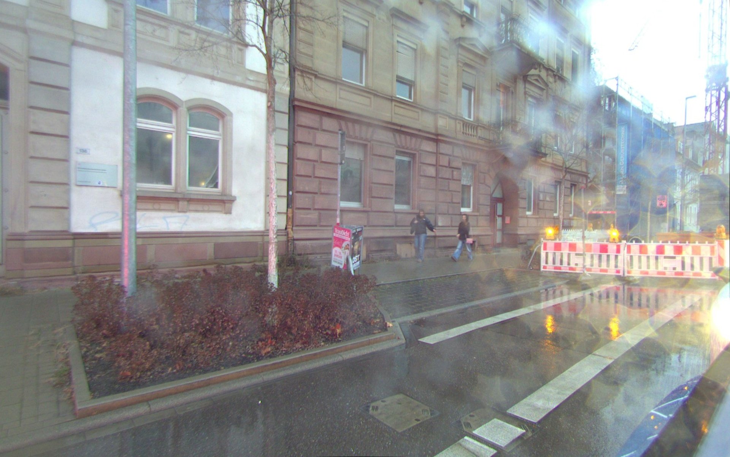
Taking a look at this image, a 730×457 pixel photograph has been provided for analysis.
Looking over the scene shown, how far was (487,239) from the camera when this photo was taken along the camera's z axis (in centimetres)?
1587

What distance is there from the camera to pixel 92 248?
733cm

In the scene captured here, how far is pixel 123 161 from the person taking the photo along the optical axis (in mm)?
7669

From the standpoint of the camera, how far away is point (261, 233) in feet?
31.4

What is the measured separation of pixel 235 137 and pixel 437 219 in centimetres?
780

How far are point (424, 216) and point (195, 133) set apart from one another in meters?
7.09

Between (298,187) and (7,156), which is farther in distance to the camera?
(298,187)

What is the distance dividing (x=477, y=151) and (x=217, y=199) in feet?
35.0

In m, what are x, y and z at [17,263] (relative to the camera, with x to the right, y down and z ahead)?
(-6.03, 0.66, 6.65)

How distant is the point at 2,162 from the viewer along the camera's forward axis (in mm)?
6825

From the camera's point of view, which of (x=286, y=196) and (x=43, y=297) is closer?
(x=43, y=297)

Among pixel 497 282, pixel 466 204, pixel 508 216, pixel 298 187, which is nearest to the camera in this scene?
pixel 497 282

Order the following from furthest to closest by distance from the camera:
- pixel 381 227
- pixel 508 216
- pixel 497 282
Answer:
pixel 508 216, pixel 381 227, pixel 497 282

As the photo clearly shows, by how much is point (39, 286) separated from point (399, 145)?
391 inches

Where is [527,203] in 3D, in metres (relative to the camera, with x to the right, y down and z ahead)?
(8.01, -0.93, 18.11)

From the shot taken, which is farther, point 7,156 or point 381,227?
point 381,227

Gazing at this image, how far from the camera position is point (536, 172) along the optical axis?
18766mm

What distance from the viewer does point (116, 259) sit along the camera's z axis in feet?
24.9

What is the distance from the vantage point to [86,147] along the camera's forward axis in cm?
728

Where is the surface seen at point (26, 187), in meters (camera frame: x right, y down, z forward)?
(-5.96, -0.63, 6.74)

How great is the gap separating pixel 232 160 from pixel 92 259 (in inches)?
138

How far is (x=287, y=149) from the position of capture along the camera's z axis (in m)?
9.94

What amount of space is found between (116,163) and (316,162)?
4730 millimetres
